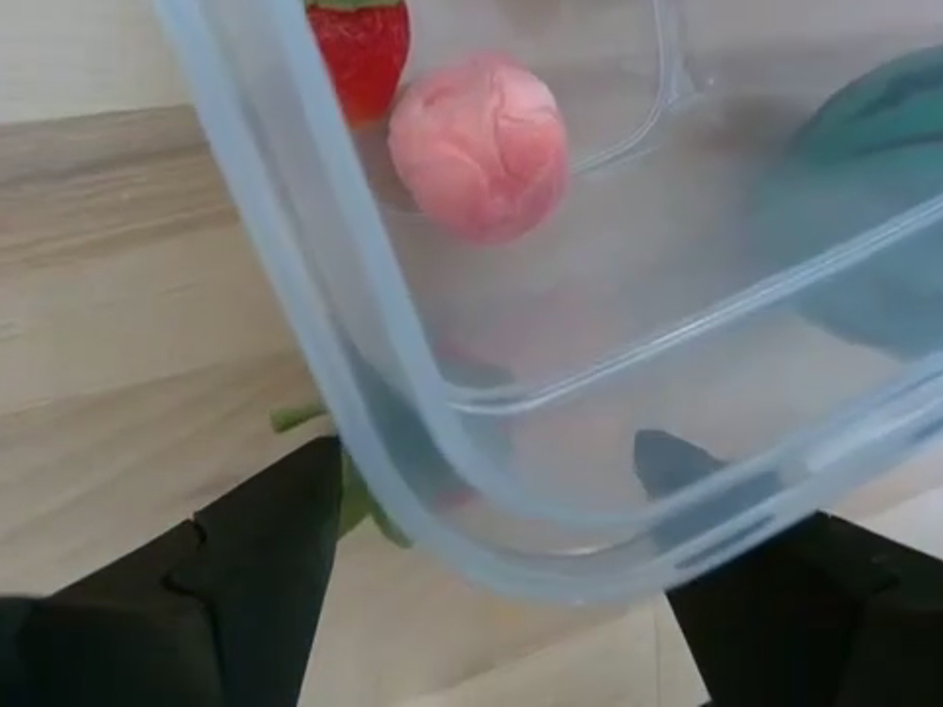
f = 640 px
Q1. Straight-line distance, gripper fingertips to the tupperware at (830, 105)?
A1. Approx. 126 millimetres.

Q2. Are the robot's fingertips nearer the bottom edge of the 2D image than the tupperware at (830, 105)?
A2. Yes.

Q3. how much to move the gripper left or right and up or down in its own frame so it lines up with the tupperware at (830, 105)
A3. Right 86 millimetres, then up 61 millimetres.

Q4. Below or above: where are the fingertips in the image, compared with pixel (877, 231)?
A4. Below.

